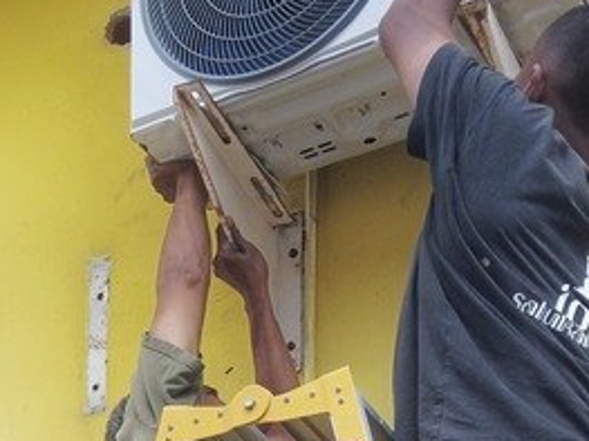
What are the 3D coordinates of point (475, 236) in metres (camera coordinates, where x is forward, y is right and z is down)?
(1.89, 0.17, 0.01)

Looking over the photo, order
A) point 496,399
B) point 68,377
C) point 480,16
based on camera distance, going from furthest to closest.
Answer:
point 68,377 > point 480,16 > point 496,399

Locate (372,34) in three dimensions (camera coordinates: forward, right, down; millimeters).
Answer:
(2333, 93, -222)

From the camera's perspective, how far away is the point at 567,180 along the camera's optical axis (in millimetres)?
1874

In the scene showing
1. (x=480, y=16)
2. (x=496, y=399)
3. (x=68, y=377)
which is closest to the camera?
(x=496, y=399)

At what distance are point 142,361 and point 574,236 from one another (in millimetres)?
713

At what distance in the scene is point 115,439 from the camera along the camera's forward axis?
246cm

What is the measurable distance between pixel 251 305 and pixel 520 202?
0.75 meters

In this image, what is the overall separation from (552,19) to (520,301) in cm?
59

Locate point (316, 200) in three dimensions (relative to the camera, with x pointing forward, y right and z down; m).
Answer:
(2.70, 0.03, -0.03)

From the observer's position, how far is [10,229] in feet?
9.59

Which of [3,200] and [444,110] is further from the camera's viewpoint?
[3,200]

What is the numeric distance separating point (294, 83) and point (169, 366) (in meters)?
0.38

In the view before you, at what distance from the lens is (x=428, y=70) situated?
1.99m

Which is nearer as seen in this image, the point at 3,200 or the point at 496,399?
the point at 496,399

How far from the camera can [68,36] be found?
10.1 ft

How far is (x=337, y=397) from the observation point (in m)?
1.89

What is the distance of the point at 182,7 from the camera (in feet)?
8.32

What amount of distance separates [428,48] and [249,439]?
0.46 meters

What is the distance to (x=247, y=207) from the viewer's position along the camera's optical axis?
2.61 meters

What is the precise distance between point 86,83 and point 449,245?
1205 mm

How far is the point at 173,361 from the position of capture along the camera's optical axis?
239 cm
